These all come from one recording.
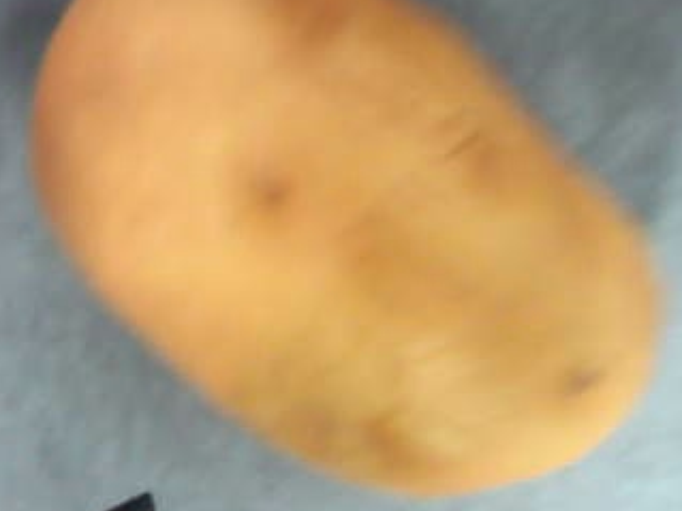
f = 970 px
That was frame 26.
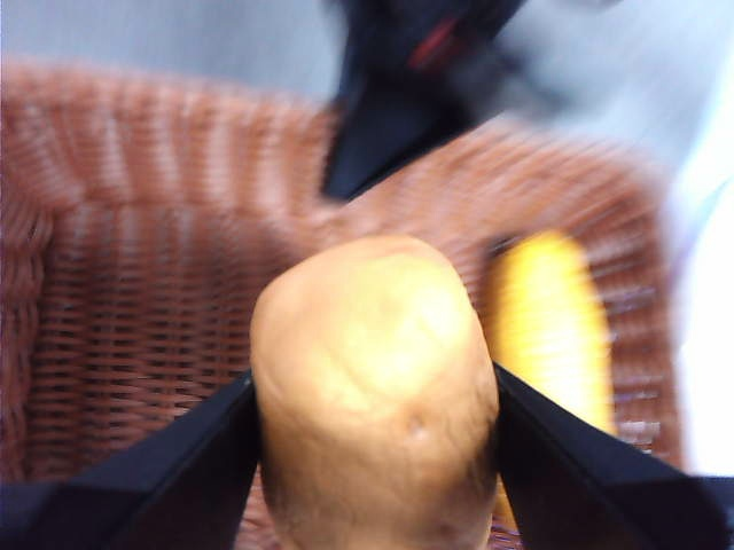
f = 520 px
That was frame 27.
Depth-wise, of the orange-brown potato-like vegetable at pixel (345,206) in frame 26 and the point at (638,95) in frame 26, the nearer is the orange-brown potato-like vegetable at pixel (345,206) in frame 26.
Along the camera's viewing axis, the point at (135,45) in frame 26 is 12.8 cm out.
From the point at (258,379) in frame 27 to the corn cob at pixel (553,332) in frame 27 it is 18.7 cm.
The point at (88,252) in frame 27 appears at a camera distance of 23.9 cm.
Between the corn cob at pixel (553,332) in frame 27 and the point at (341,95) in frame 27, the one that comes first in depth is the point at (341,95) in frame 27.
